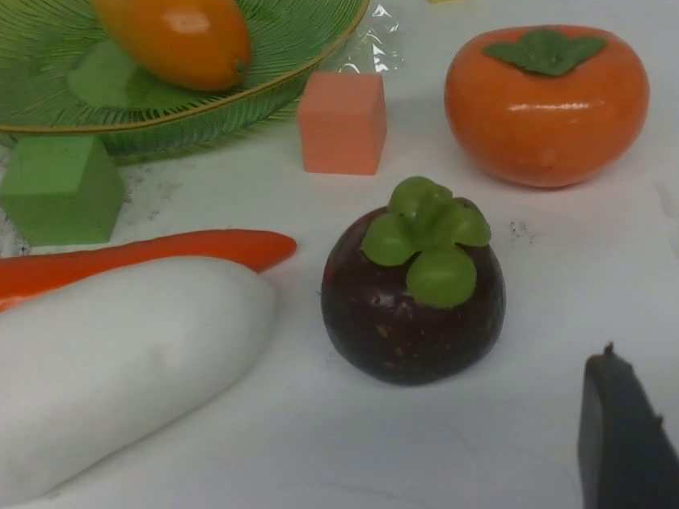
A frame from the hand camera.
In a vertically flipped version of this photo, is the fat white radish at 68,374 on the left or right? left
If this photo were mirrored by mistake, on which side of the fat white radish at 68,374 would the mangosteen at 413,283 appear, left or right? left
